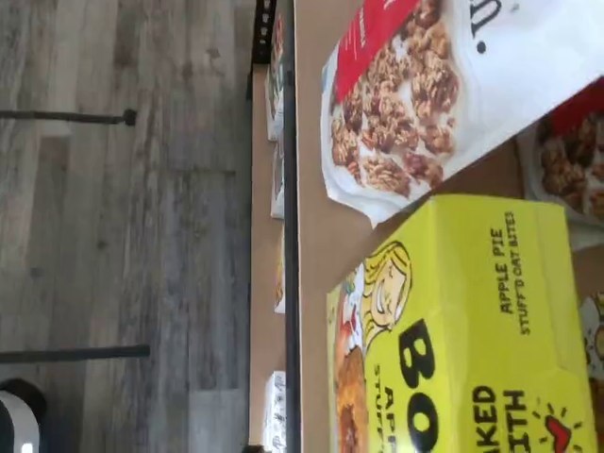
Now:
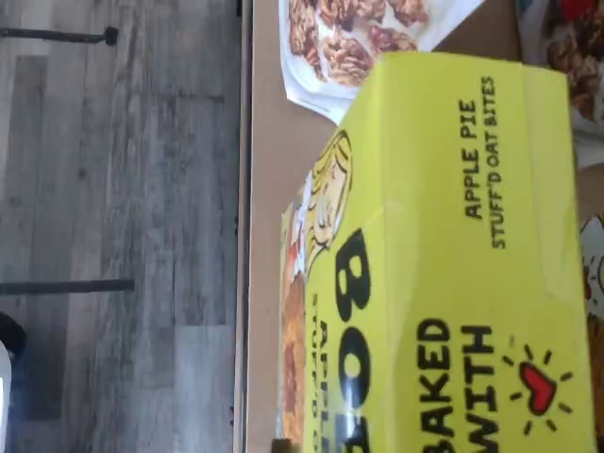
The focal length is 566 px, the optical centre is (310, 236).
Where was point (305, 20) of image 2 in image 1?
[347, 141]
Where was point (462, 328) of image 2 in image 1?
[504, 393]
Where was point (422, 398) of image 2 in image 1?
[478, 443]
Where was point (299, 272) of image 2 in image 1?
[356, 346]
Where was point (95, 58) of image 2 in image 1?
[115, 138]
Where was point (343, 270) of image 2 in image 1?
[407, 348]
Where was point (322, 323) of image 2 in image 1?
[387, 389]
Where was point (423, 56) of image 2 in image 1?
[464, 198]
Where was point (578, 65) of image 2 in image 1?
[567, 170]
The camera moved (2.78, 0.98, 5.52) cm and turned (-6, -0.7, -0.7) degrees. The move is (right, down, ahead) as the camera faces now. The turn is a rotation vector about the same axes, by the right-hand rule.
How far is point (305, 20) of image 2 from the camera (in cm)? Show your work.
In image 1: (347, 141)
Lens distortion: small
Without the rotation = (347, 141) rotated by (6, 0.7, 0.7) degrees = (356, 79)
Parallax in y = 79 - 20 = 59 px
Pixels from centre = 79 - 236 = -157 px
Depth = (focal length × move down - pixels from centre × move ahead) / parallax = (566 × 0.98 - (-157) × 5.52) / 59 = (554.68 - (-866.64)) / 59 = 1421.32 / 59 = 24.1 cm
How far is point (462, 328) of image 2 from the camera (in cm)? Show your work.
In image 1: (504, 393)
Lens distortion: small
Without the rotation = (504, 393) rotated by (6, 0.7, 0.7) degrees = (506, 334)
Parallax in x = 506 - 462 = 44 px
Pixels from centre = 506 - 310 = 196 px
Depth = (focal length × move right - pixels from centre × move ahead) / parallax = (566 × 2.78 - 196 × 5.52) / 44 = (1573.48 - 1081.92) / 44 = 491.56 / 44 = 11.2 cm
